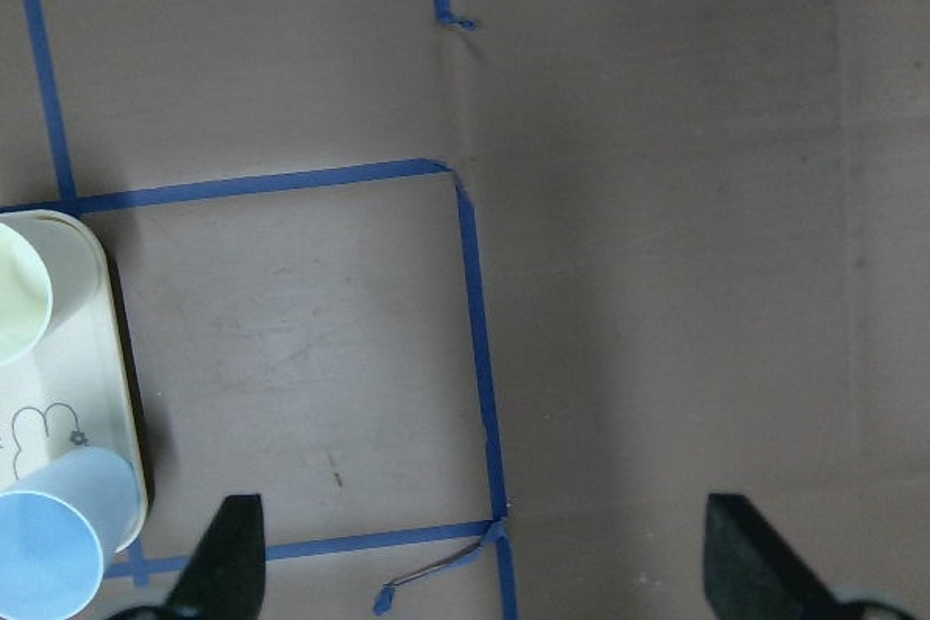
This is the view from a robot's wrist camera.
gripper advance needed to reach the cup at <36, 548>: 25.1cm
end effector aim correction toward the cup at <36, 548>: 25.1cm left, 15.1cm down
